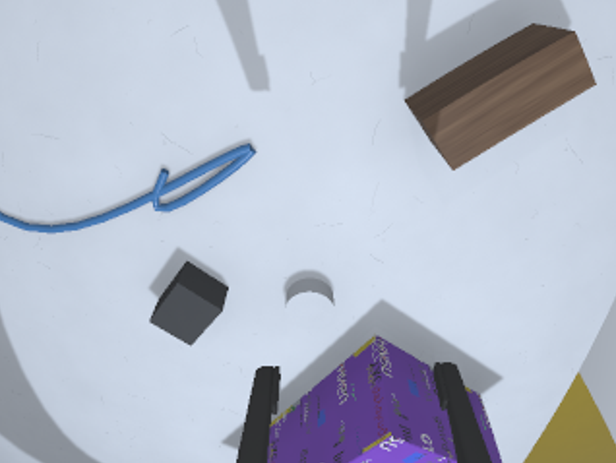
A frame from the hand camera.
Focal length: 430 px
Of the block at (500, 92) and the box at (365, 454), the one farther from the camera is the box.
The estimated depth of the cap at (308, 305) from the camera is 27.8 centimeters.
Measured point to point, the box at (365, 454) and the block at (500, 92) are 22.2 centimeters apart.
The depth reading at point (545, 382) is 34.6 centimeters.
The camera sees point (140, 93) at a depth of 22.4 centimeters.
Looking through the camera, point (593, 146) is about 23.2 centimeters away.
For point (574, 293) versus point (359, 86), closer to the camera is point (359, 86).
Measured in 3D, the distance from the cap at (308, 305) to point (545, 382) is 25.3 centimeters.
